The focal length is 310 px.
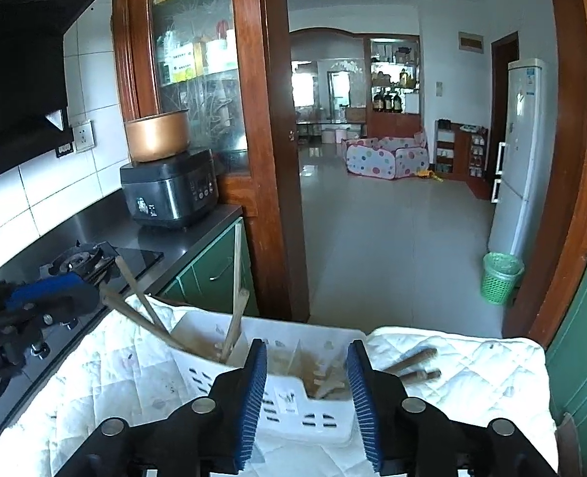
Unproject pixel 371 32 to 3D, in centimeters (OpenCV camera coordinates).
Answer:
(110.9, -308.7, 369.8)

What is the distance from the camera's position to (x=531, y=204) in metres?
1.381

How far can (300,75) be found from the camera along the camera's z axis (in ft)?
14.912

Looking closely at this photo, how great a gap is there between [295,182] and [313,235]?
1.321 m

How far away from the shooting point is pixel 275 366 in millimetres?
318

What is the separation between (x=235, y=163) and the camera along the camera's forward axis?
112.9cm

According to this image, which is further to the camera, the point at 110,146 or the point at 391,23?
the point at 391,23

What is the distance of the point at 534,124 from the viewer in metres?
1.197

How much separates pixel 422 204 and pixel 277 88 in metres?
2.450

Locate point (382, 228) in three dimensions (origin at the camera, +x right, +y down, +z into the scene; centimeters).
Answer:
(76.0, -9.4, 256.2)

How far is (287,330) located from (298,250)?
1064mm

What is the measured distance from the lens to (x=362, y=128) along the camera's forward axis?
464.5 cm

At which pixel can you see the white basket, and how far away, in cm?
(305, 406), 26.1 cm

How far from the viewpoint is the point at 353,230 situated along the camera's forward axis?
256.6 centimetres

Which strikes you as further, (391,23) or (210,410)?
(391,23)

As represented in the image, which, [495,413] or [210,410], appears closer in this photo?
[210,410]

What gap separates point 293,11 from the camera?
3863 millimetres

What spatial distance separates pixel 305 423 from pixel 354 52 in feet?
16.476
